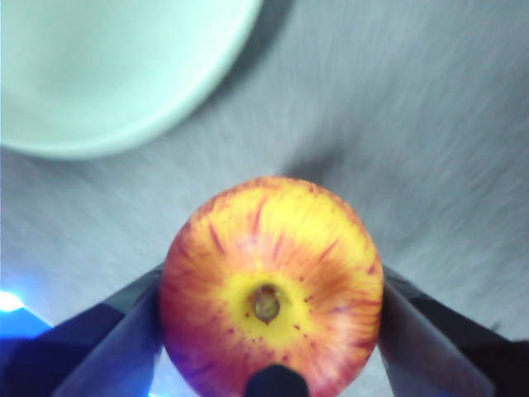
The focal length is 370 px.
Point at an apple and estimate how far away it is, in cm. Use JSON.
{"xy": [273, 277], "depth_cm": 9.5}
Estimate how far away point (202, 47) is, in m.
0.172
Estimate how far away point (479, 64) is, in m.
0.167
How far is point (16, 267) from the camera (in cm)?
20.6
